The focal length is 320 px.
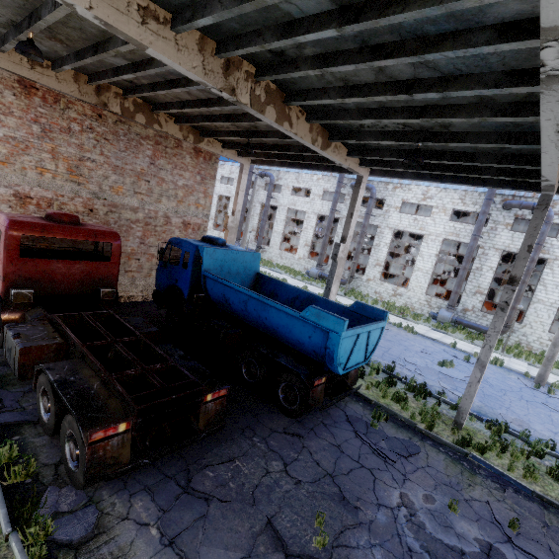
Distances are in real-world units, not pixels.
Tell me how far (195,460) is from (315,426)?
3.44 meters

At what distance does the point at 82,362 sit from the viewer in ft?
21.9

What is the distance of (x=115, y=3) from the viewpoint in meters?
5.36

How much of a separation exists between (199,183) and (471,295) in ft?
74.9

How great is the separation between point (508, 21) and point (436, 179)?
7.14m

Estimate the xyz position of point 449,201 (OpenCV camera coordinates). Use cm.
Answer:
(1458, -657, 2679)

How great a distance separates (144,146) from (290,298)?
897 centimetres

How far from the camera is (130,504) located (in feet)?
17.5

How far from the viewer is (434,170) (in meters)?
10.2

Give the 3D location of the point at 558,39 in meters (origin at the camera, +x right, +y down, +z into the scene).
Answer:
(2.88, -2.46, 3.28)

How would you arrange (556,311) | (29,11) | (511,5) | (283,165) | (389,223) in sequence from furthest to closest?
(389,223), (556,311), (283,165), (29,11), (511,5)

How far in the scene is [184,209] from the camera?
15873 mm

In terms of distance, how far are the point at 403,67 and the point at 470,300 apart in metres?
24.4

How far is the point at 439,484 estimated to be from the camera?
7.28m

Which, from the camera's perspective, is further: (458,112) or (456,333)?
(456,333)

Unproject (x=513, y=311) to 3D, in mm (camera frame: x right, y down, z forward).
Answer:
(17314, 2399, 22725)

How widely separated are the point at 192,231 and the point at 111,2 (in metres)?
11.5

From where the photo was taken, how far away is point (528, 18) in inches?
168

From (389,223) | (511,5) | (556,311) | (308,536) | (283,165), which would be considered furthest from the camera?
(389,223)

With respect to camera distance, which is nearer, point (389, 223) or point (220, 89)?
point (220, 89)

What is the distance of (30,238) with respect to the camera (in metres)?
11.7

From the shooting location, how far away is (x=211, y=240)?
1240cm

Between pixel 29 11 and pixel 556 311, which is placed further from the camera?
pixel 556 311
